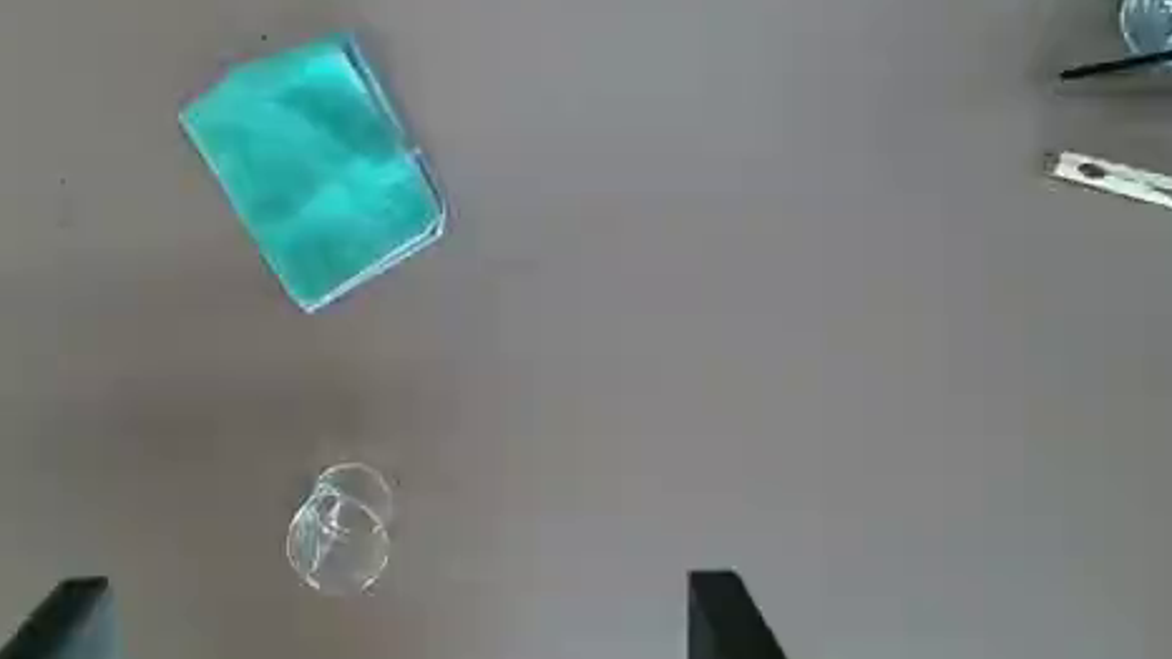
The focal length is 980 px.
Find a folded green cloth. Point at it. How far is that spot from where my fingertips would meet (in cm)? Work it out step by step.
Where the fingertips would meet: at (410, 579), depth ≈ 15.6 cm
Folded green cloth: at (313, 169), depth ≈ 59.5 cm
Forward = object depth − fingertip depth = 59.5 − 15.6 = 43.9 cm
Right of the fingertips ≈ -8.3 cm
Down from the fingertips ≈ -9.6 cm
Straight-line distance = √(forward² + right² + down²) = √(43.9² + (-8.3)² + (-9.6)²) = 45.7 cm
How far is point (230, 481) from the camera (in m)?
0.63
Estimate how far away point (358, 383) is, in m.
0.62
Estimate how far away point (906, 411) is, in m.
0.63
